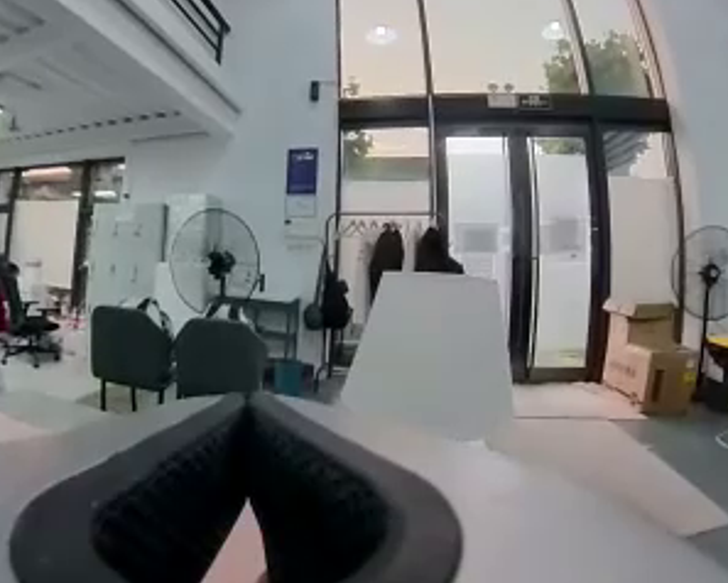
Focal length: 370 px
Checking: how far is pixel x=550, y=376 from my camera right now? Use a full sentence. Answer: Looking through the camera, pixel x=550, y=376 is about 3612 millimeters away.
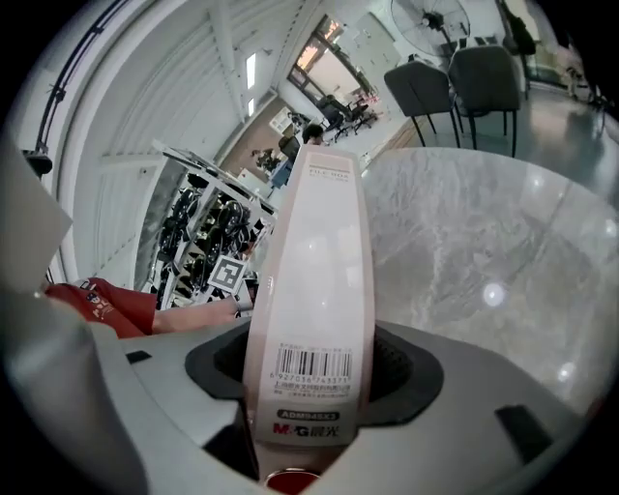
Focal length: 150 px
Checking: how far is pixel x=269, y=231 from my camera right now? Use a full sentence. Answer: Looking through the camera, pixel x=269, y=231 is about 1713 millimeters away.
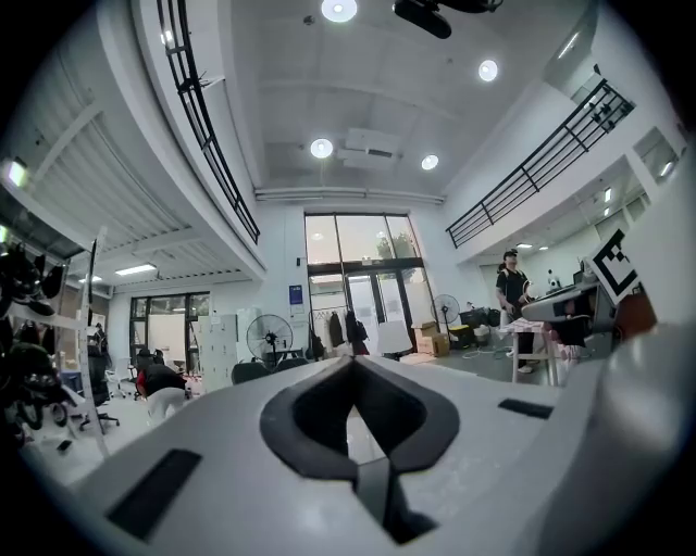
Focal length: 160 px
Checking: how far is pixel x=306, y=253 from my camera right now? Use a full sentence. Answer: Looking through the camera, pixel x=306, y=253 is about 4148 millimeters away.
